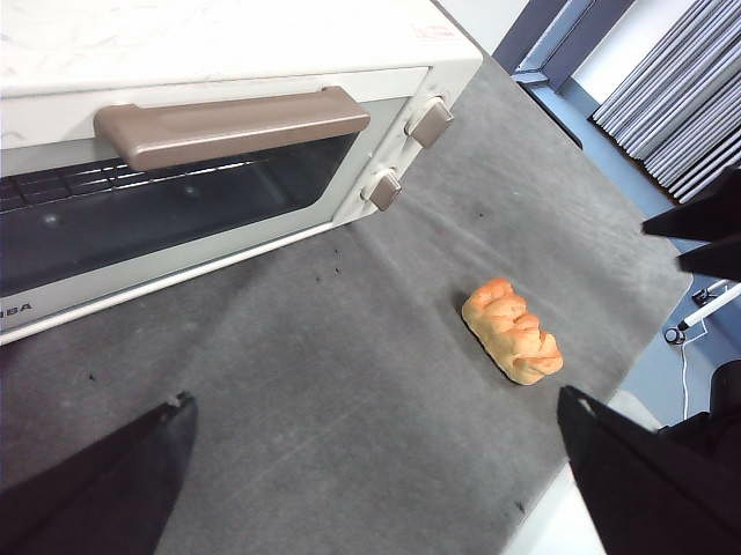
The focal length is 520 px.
If the robot shifts sideways to the camera's right, does it go toward or away from the beige bar handle?
Answer: away from
Would a person facing the camera need to reach to their right to get the beige bar handle?
Answer: yes
